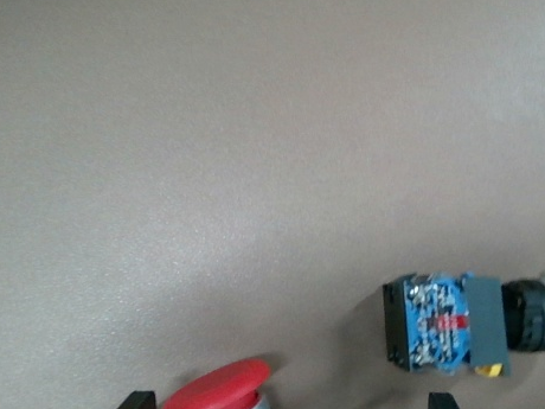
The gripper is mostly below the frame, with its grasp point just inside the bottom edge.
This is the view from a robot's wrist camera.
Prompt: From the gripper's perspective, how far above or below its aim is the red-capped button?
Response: up: 0.009 m

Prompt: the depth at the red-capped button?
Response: 0.151 m

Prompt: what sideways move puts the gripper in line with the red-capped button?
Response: left: 0.022 m

